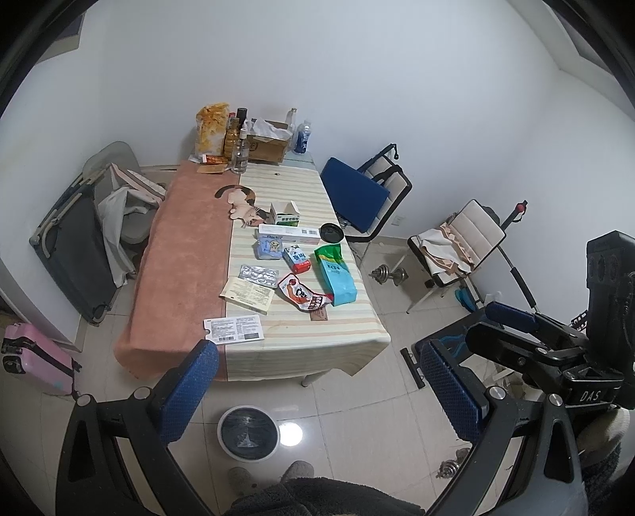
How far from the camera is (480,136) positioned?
1345 mm

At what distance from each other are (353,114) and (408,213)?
105.1cm

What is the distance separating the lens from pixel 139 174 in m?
1.08

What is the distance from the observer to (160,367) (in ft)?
1.79

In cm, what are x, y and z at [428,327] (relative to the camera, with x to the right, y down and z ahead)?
(88.4, 46.3, 178.3)

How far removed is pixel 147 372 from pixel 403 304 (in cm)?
177.7

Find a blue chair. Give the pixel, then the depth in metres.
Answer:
(357, 195), 1.450 metres

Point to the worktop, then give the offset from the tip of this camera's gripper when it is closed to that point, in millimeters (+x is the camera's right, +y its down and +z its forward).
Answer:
(302, 341), offset (-44, 155, 490)

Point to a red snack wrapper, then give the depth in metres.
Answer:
(302,295), 0.704 metres

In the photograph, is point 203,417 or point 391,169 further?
point 391,169

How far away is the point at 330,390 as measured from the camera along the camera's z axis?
1256 millimetres

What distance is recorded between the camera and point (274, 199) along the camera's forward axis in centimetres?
99.0

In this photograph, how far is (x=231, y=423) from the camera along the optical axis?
870 mm

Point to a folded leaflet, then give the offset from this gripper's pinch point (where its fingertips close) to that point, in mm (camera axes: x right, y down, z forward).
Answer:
(248, 295), offset (-193, 35, 517)

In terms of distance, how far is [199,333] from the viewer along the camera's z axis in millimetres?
546

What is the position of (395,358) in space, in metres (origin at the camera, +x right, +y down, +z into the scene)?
(0.515, 0.599, 1.516)

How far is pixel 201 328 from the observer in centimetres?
55.7

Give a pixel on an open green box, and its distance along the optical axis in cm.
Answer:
[287,213], 86.1 cm

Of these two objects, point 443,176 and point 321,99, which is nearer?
point 321,99

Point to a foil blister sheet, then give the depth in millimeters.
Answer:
[259, 275], 717 millimeters

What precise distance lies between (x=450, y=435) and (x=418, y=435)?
29.7cm

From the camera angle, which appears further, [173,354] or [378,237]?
[378,237]

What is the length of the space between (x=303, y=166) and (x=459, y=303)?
1.91 metres
